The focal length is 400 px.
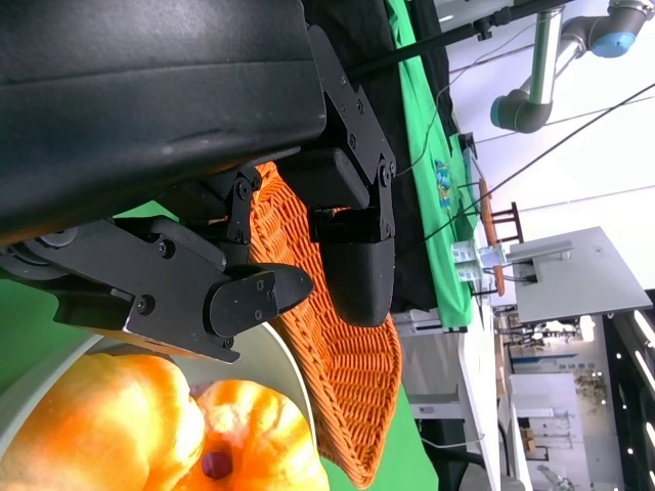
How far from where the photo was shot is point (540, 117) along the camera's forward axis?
1315 millimetres

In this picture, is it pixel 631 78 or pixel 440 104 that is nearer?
pixel 440 104

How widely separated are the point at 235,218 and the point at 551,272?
1.450 meters

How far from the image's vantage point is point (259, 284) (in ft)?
0.370

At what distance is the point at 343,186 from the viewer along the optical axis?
11.9cm

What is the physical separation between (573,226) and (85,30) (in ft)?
7.183

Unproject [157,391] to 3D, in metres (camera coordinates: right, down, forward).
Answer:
(-0.080, 0.066, 0.180)

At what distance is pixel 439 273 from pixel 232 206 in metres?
0.893

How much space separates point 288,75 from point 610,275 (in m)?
1.447

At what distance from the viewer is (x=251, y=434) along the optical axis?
217 millimetres

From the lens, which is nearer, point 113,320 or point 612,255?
point 113,320

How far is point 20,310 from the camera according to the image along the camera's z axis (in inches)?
8.26

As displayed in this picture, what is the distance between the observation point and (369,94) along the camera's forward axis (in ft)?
2.779

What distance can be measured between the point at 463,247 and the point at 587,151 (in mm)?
1116

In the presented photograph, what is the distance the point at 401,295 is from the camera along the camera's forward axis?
102.8 cm

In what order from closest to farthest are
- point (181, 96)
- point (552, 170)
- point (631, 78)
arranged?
point (181, 96)
point (631, 78)
point (552, 170)

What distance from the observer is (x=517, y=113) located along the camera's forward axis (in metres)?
1.353

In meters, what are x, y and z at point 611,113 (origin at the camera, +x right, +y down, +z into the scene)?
(1.123, -0.541, 1.606)

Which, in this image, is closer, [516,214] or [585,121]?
[516,214]

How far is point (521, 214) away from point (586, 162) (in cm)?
35.6

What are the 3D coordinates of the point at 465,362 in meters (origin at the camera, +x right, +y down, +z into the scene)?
(0.356, 0.318, 1.093)

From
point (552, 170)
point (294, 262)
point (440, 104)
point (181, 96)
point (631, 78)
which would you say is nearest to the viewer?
point (181, 96)

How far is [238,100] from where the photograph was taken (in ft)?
0.235
